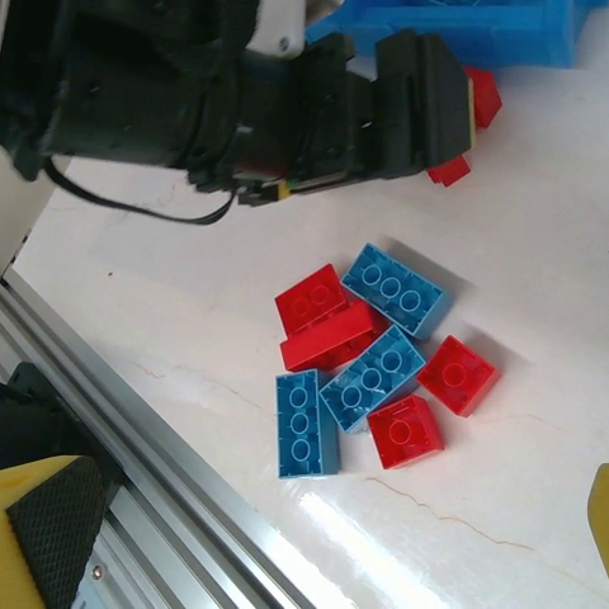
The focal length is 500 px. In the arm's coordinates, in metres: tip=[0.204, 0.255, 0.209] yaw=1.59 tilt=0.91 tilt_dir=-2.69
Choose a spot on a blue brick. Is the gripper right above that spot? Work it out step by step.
Blue brick: pixel (379, 377)
Where the gripper would land: (520, 480)
Gap right in the image: about -0.069 m
Gap up in the image: about 0.056 m
Image right, in the arm's axes = (cos(yaw), sin(yaw)) = (cos(1.59), sin(1.59)) = (-0.019, 1.000)
Image up, in the arm's axes = (-sin(yaw), cos(yaw)) = (-1.000, -0.019)
Move = gap right * image right + gap up * image up = -0.069 * (-0.019, 1.000) + 0.056 * (-1.000, -0.019) = (-0.055, -0.070) m
Target = tip + move = (0.204, 0.255) + (-0.055, -0.070) = (0.149, 0.185) m
Length of the move = sqrt((-0.055)^2 + (-0.070)^2) = 0.089 m
Lined up (within 0.02 m)? 0.089 >= 0.02, so no
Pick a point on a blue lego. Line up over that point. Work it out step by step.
Blue lego: pixel (306, 425)
Where the gripper would land: (520, 480)
Gap right in the image: about -0.123 m
Gap up in the image: about 0.031 m
Image right, in the arm's axes = (cos(yaw), sin(yaw)) = (cos(1.59), sin(1.59)) = (-0.019, 1.000)
Image up, in the arm's axes = (-sin(yaw), cos(yaw)) = (-1.000, -0.019)
Move = gap right * image right + gap up * image up = -0.123 * (-0.019, 1.000) + 0.031 * (-1.000, -0.019) = (-0.029, -0.124) m
Target = tip + move = (0.204, 0.255) + (-0.029, -0.124) = (0.175, 0.131) m
Length of the move = sqrt((-0.029)^2 + (-0.124)^2) = 0.127 m
Lined up before moving (within 0.02 m)? 0.127 >= 0.02, so no
